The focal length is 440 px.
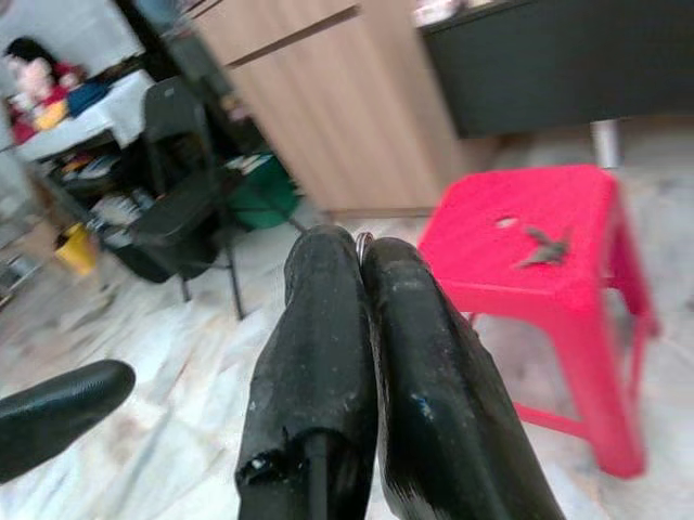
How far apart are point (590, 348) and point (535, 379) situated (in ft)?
1.218

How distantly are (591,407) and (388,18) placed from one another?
896 millimetres

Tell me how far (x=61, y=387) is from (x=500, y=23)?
41.22 inches

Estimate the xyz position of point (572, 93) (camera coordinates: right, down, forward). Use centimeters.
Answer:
(51.1, -36.2, 99.2)

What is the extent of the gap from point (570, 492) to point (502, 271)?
18.04 inches

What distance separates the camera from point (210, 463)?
1.088 metres

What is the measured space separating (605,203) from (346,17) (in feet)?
2.329

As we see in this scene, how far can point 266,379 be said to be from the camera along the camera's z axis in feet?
0.203

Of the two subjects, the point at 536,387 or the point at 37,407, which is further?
the point at 536,387

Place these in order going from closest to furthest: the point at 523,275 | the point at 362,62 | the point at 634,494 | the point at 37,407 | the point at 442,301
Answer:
the point at 442,301 → the point at 37,407 → the point at 523,275 → the point at 634,494 → the point at 362,62

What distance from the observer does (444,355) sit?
0.061 m

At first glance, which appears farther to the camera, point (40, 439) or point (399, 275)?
point (40, 439)

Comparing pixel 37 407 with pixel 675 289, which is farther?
pixel 675 289

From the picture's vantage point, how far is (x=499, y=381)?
0.063 metres

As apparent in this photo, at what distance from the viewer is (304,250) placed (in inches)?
3.25

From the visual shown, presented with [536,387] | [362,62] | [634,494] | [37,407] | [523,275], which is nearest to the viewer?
[37,407]

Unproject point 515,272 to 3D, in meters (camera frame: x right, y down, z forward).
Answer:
(0.234, 0.027, 0.607)

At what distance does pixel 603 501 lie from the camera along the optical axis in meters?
0.745

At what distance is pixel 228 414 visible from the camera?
118.6 cm

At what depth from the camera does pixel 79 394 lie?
6.85 inches

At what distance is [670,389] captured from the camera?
0.798m

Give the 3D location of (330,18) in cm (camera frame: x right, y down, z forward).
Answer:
(-3.9, -55.7, 104.1)

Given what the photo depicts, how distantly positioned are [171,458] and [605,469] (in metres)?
1.011
